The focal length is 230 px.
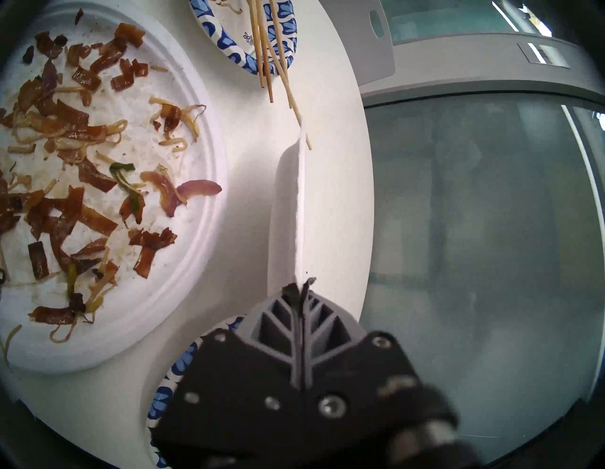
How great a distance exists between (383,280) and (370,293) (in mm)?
66

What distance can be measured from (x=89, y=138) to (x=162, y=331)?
161 millimetres

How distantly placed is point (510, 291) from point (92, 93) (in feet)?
3.115

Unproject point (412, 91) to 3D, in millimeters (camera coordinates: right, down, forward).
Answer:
(553, -670, 1038)

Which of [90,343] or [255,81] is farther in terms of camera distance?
[255,81]

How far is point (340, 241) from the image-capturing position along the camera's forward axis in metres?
0.530

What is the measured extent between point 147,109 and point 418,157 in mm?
1012

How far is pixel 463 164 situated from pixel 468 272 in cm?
43.0

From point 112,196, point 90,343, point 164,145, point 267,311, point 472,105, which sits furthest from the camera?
point 472,105

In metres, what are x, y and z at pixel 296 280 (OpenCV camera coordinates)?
(-0.002, 0.029, 0.127)

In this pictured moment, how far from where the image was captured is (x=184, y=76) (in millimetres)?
170

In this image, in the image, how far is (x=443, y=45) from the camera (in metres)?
1.055

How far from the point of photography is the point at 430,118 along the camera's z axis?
0.985m

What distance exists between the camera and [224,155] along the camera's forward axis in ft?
0.689

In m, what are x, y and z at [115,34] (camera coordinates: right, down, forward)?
(-0.134, -0.141, 0.122)

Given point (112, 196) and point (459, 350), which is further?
point (459, 350)

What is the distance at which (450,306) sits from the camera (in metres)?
0.658

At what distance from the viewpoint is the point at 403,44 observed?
1.218 m

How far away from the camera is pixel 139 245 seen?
0.550 feet

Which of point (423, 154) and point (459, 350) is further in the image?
point (423, 154)

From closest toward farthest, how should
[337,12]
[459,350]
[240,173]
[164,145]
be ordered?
[164,145], [240,173], [459,350], [337,12]

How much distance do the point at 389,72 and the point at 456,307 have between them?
99.1cm

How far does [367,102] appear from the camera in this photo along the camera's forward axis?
46.04 inches
